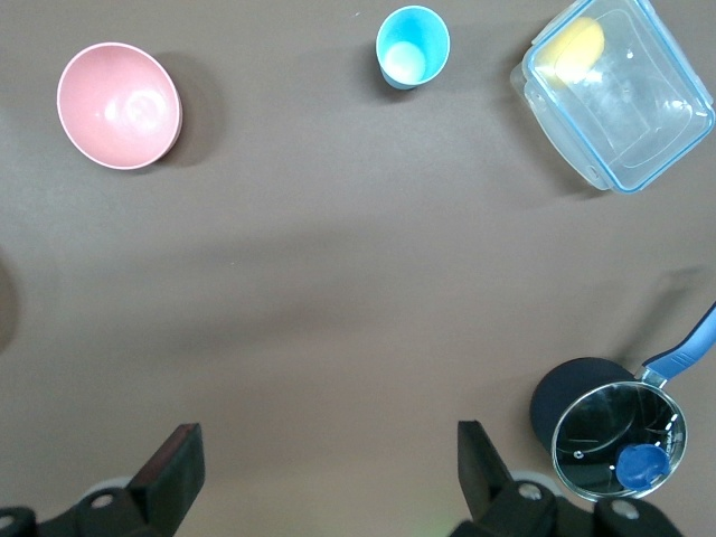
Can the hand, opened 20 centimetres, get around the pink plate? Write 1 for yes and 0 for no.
1

